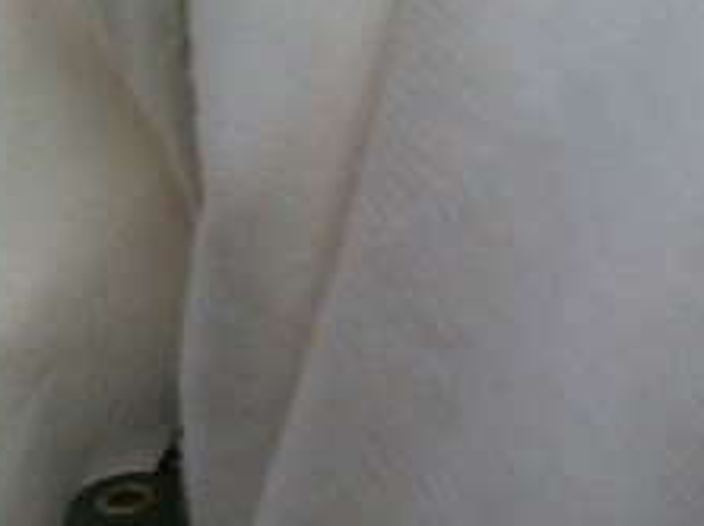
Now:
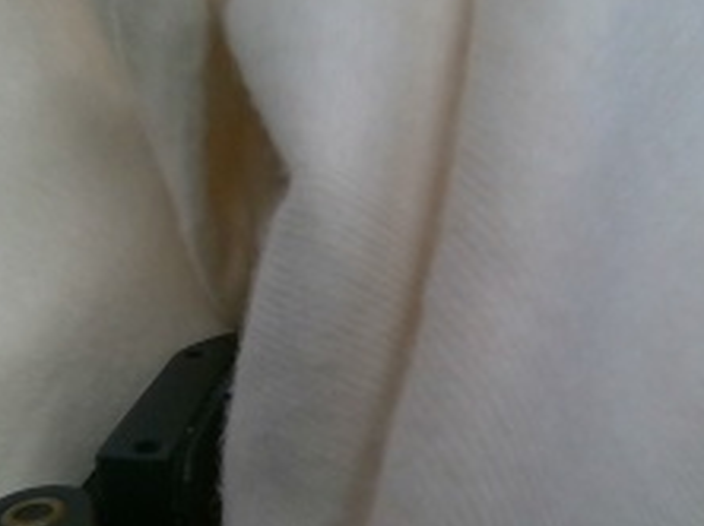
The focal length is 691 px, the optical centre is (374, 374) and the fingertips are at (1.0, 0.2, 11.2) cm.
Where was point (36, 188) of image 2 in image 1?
[25, 149]
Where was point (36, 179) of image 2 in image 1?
[25, 137]
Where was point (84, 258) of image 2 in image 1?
[79, 230]
